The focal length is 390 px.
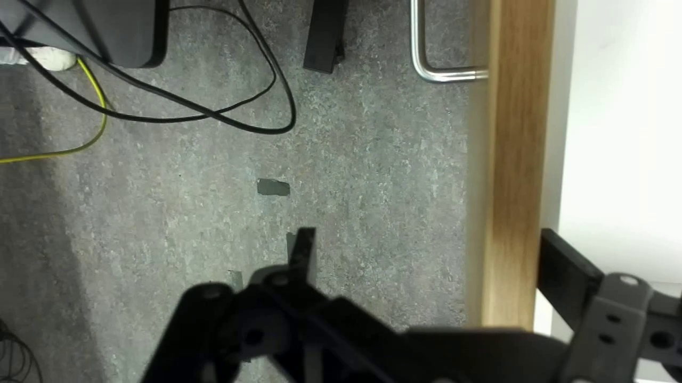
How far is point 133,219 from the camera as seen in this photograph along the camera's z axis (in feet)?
4.221

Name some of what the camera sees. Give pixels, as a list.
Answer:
- slim metal handle [420,48]

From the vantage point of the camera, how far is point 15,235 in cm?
144.6

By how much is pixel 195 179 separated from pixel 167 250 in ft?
0.927

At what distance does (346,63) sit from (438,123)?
27.3 centimetres

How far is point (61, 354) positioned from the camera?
1547 millimetres

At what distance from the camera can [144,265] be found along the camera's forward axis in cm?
132.7

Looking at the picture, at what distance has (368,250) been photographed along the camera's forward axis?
1.102 meters

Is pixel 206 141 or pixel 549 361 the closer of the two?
pixel 549 361

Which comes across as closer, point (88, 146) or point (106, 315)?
point (88, 146)

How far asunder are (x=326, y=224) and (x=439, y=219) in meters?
0.312

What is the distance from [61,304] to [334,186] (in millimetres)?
1197

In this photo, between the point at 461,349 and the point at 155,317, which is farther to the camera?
the point at 155,317

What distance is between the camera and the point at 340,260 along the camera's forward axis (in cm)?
113.2

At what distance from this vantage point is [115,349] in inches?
57.69

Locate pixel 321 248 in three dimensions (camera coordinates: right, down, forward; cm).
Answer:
(-6.3, 16.3, 113.6)

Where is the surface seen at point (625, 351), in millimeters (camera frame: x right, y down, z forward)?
(58, 33, 81)

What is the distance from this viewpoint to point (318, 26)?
0.905 m
